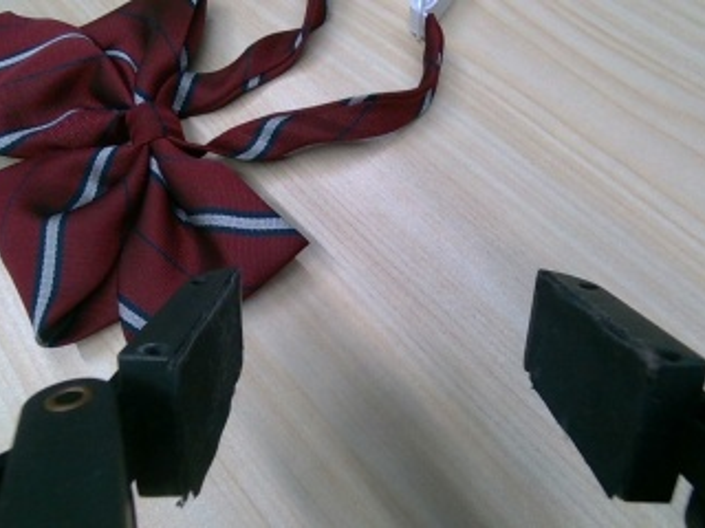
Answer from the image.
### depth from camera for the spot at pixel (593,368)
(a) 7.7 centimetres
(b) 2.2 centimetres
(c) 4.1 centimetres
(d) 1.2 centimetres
(a)

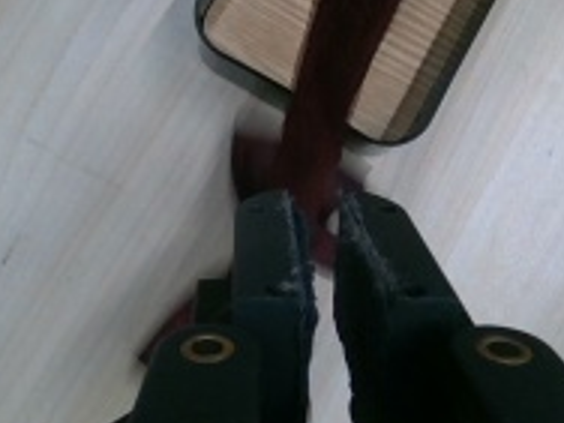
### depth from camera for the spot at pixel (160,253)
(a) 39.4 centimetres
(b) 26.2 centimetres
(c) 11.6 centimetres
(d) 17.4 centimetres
(b)

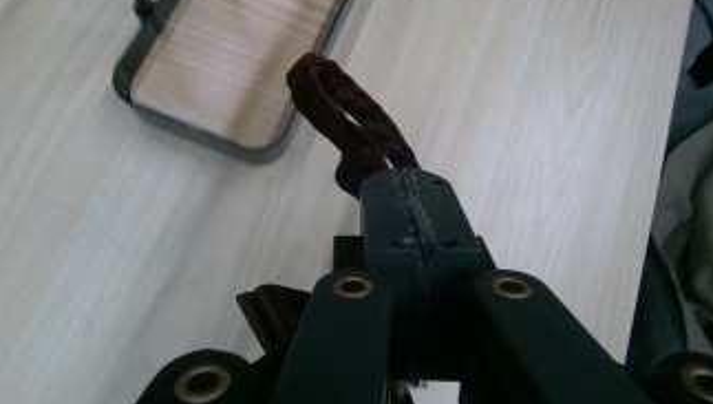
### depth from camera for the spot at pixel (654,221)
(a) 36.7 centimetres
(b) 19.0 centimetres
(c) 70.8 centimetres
(a)

